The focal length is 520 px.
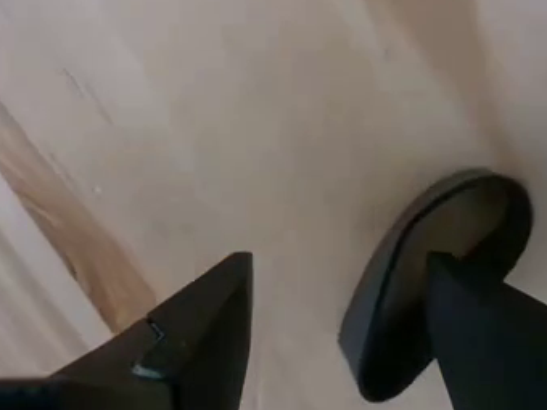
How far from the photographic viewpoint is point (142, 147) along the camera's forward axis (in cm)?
12.8

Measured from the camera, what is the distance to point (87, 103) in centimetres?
12.7

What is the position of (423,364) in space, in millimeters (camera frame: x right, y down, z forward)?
(37, 39, 126)

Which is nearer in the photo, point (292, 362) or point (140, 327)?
point (140, 327)

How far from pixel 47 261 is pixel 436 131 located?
102mm

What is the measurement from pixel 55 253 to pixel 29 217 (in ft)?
0.04

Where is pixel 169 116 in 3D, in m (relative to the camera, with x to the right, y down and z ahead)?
(-0.025, -0.021, 0.125)

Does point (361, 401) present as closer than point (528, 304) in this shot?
No

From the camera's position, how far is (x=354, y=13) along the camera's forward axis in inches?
4.58

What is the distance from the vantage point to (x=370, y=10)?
11.6 cm

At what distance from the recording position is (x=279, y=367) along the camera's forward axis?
137 millimetres

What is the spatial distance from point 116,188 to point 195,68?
1.40 inches

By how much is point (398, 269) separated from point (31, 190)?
9.2 centimetres

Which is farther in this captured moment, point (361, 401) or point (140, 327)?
point (361, 401)

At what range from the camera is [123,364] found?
0.06 metres

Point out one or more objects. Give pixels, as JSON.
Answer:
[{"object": "black rubber band", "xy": [382, 278]}]

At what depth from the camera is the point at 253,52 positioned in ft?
0.40

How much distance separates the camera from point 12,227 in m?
0.14
